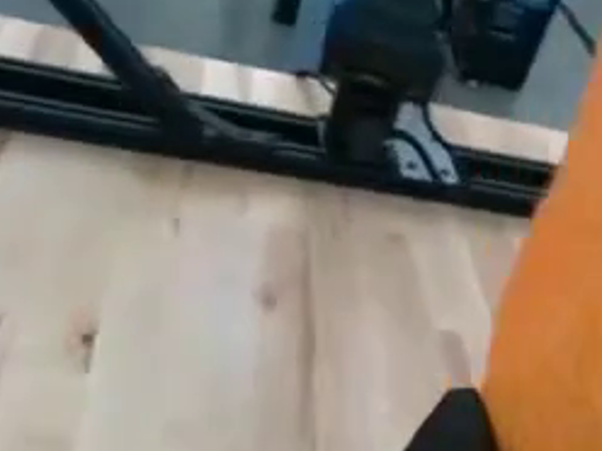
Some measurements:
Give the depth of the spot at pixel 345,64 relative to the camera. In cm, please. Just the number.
60.3
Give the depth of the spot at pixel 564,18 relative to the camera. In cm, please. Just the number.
347.2
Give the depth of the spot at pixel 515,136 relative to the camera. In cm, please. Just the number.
79.6
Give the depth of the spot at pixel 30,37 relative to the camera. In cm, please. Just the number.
72.7
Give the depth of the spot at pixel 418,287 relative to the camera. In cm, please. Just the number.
57.0
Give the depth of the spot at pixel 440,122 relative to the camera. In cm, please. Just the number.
78.0
